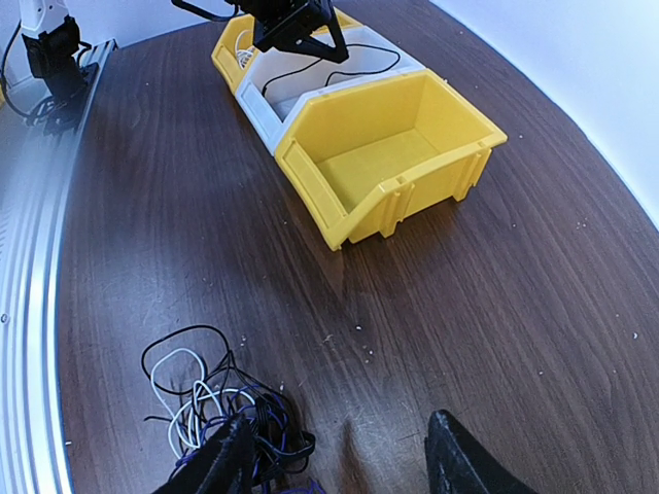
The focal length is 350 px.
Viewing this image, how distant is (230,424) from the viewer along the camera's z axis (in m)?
0.081

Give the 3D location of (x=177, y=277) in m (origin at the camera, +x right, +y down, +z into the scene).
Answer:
(-0.138, 0.029, 0.286)

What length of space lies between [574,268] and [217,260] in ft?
1.138

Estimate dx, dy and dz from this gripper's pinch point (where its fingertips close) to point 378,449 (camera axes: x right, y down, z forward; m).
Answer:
(0.030, 0.092, 0.128)

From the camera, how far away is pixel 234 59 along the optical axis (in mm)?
394

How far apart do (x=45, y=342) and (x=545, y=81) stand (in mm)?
772

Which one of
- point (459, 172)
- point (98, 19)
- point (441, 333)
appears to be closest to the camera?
point (441, 333)

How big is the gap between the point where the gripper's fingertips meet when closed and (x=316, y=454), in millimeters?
157

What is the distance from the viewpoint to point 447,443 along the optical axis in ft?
0.247

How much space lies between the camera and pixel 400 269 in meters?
0.296

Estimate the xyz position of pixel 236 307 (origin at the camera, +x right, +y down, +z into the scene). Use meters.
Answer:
(-0.080, 0.051, 0.274)

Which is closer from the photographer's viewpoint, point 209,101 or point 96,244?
point 96,244

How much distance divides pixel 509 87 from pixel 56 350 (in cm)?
66.6

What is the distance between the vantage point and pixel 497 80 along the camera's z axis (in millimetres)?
468

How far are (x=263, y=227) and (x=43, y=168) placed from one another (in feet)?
1.153

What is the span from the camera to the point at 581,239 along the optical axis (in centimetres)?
31.7

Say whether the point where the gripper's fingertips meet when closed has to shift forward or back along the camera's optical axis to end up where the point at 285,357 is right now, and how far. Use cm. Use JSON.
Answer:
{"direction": "forward", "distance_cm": 16.2}

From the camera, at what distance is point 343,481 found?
207 mm

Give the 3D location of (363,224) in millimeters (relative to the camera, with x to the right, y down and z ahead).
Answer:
(24, -16, 279)

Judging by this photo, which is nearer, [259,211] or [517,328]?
[517,328]

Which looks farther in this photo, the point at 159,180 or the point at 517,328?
the point at 159,180

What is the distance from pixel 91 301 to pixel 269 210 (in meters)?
0.195

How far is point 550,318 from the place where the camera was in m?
0.271

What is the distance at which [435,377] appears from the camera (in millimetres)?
248

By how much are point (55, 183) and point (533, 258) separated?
0.561m

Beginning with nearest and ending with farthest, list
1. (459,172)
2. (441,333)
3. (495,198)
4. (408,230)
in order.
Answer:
(441,333) < (459,172) < (408,230) < (495,198)

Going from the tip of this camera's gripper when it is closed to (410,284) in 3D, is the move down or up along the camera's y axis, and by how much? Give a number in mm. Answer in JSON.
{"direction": "up", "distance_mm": 21}
